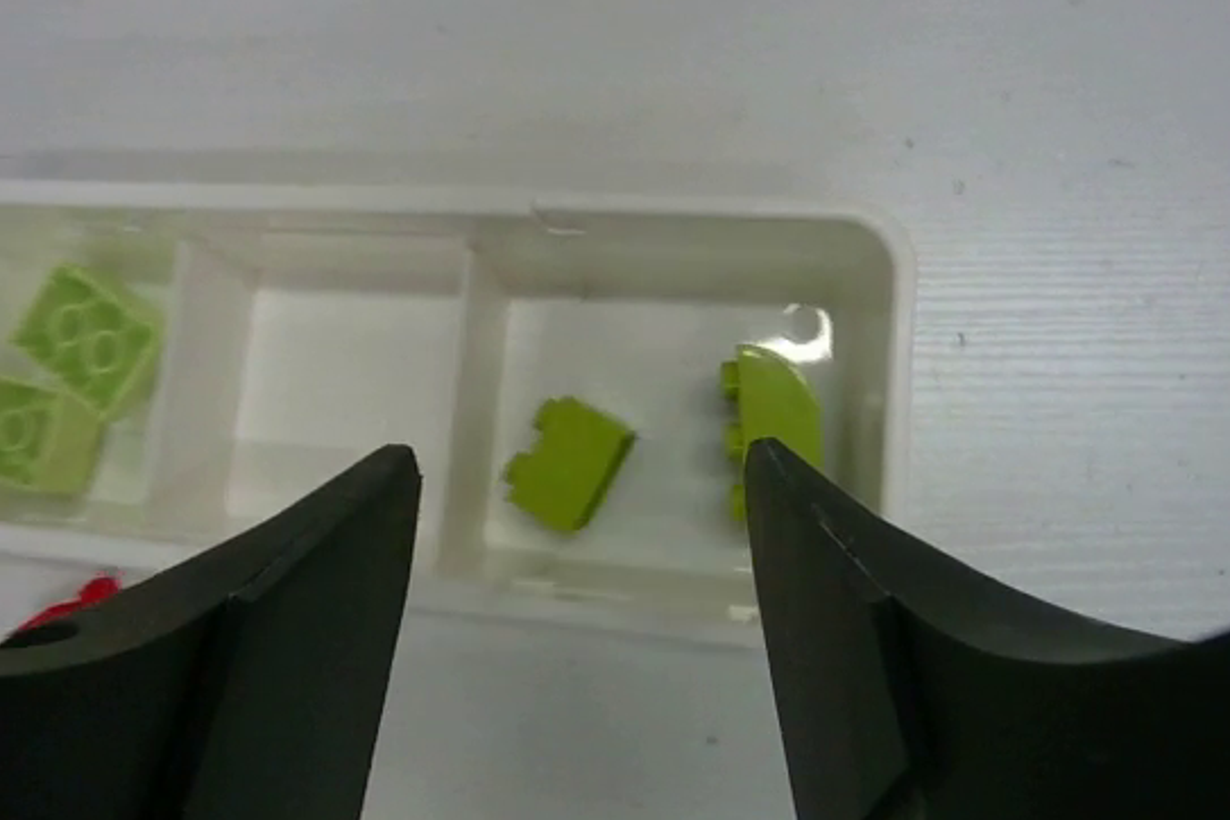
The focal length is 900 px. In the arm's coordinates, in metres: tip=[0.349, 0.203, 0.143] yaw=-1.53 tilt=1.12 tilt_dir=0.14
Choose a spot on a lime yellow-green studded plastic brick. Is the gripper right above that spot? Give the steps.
Lime yellow-green studded plastic brick: pixel (558, 481)
Spot straight below the gripper: (677, 501)
Error right in the image: about -0.026 m
Error up in the image: about 0.004 m
Image right, in the arm's axes = (cos(yaw), sin(yaw)) = (cos(-1.53), sin(-1.53)) = (0.041, -0.999)
Image up, in the arm's axes = (-sin(yaw), cos(yaw)) = (0.999, 0.041)
Move = error right * image right + error up * image up = -0.026 * (0.041, -0.999) + 0.004 * (0.999, 0.041) = (0.003, 0.026) m
Target = tip + move = (0.349, 0.203) + (0.003, 0.026) = (0.352, 0.229) m
Distance to move = sqrt(0.003^2 + 0.026^2) = 0.026 m
Lined up (within 0.02 m)? 0.026 >= 0.02, so no
